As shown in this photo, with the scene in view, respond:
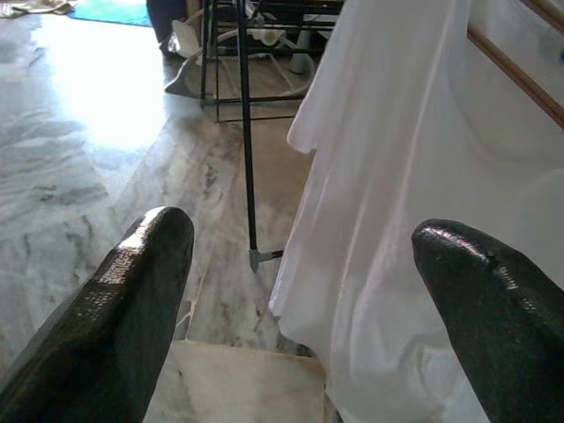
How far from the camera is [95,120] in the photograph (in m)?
1.24

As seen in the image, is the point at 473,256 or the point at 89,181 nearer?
the point at 473,256

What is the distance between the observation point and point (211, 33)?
3.616ft

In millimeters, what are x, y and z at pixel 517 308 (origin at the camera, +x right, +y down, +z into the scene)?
(43, 18, 64)

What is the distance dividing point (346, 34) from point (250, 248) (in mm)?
629

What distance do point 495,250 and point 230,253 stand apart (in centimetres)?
88.3

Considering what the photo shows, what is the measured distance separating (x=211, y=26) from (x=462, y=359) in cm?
118.8

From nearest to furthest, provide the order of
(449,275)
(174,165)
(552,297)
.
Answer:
(552,297) → (449,275) → (174,165)

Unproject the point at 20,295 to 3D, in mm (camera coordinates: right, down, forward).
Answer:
(-584, 189, 780)

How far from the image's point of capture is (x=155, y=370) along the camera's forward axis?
0.251 feet

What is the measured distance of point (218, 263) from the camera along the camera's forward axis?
90.4cm

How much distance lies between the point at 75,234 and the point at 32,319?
0.761 ft

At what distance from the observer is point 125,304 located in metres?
0.06

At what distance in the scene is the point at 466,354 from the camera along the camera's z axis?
0.08m

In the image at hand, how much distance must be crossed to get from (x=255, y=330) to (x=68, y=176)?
72.1 cm

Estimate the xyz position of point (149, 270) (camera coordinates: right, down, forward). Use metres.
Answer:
(-0.027, 0.012, 0.071)

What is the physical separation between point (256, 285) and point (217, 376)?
22.9 centimetres

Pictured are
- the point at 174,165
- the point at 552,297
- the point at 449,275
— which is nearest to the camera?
the point at 552,297

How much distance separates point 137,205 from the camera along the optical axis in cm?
99.9

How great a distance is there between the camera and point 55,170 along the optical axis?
1048 mm

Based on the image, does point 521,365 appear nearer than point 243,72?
Yes

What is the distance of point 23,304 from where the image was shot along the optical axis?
0.77 metres

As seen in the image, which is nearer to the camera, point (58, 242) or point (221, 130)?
point (58, 242)
